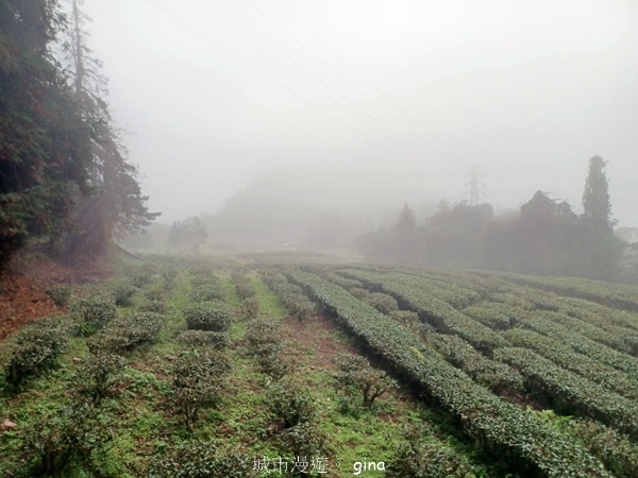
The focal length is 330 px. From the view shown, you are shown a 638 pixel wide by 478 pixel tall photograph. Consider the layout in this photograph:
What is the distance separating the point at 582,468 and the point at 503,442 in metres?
1.19

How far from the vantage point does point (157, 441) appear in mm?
5895

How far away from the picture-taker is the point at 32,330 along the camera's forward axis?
800cm

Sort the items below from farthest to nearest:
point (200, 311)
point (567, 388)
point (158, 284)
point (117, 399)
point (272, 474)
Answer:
1. point (158, 284)
2. point (200, 311)
3. point (567, 388)
4. point (117, 399)
5. point (272, 474)

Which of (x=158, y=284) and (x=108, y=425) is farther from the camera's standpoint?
(x=158, y=284)

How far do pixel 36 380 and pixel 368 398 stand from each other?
24.9 feet

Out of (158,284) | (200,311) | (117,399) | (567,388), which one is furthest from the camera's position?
(158,284)

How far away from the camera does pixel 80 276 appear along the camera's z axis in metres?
19.5

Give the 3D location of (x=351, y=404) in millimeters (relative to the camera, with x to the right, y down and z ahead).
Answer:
(827, 4219, 8375)

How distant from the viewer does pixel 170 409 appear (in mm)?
6848

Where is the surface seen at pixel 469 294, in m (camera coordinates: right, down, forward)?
(10.13, 3.76, 22.11)

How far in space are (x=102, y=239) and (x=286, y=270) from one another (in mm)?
14970

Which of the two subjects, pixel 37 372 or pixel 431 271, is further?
pixel 431 271

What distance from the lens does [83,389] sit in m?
6.61

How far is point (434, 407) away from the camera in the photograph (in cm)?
862

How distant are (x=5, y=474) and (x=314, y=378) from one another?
681 centimetres

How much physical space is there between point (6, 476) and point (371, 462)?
5746 millimetres

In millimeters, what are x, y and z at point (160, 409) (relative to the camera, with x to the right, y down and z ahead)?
(-3293, 3536, 6801)

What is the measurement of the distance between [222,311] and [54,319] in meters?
5.31

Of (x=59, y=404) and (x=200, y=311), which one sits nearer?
(x=59, y=404)

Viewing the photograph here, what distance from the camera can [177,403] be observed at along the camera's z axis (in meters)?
6.78

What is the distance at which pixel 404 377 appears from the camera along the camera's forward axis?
9.97 m

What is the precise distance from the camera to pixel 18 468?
15.4ft
